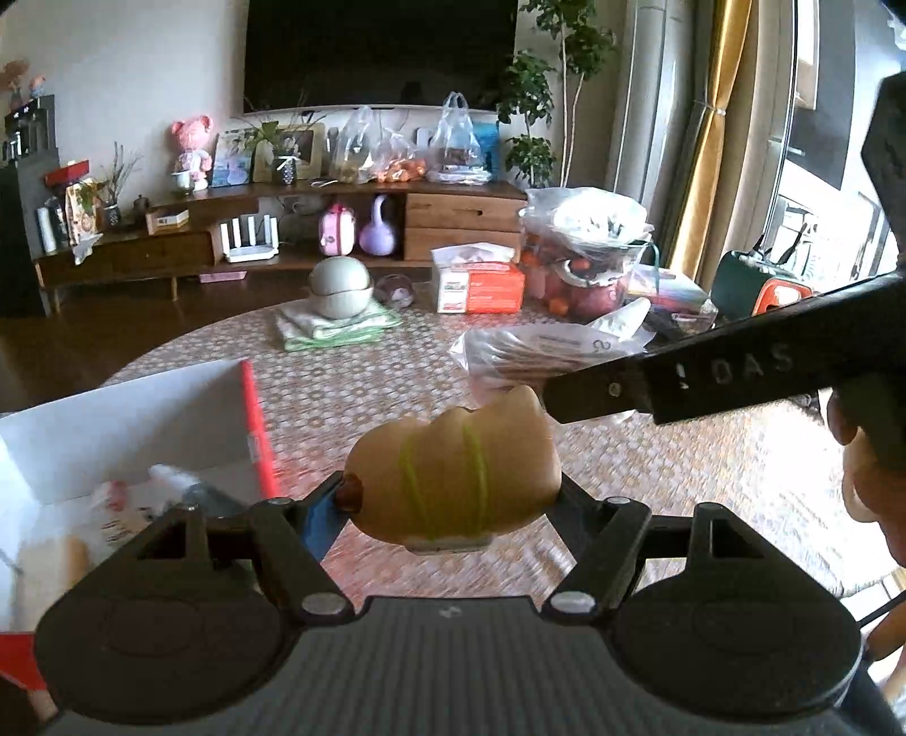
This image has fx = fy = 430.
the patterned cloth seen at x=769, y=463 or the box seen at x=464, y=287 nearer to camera patterned cloth
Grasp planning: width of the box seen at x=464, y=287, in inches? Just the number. 5.5
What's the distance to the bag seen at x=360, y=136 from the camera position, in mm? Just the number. 1492
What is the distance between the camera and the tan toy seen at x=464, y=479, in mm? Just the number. 115
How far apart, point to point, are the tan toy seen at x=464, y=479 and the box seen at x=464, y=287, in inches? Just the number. 20.9
